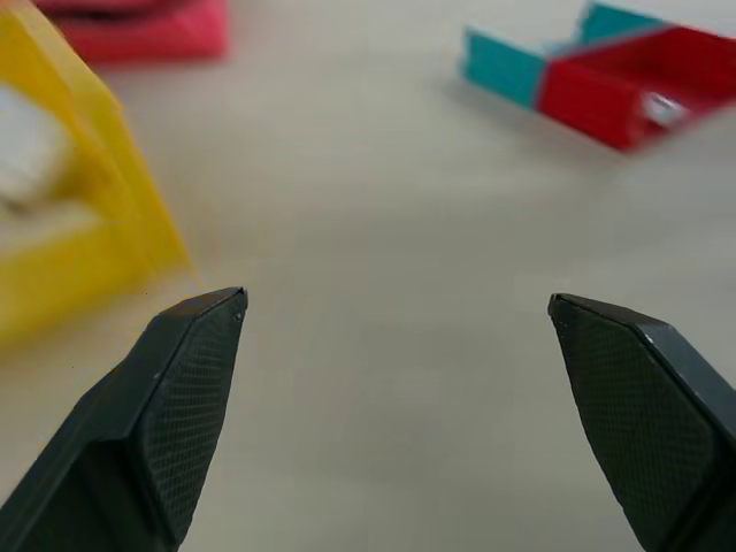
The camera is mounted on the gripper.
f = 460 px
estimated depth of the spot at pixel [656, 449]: 6.6 cm
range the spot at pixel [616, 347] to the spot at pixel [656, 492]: 2.2 cm
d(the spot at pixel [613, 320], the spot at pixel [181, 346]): 7.1 cm
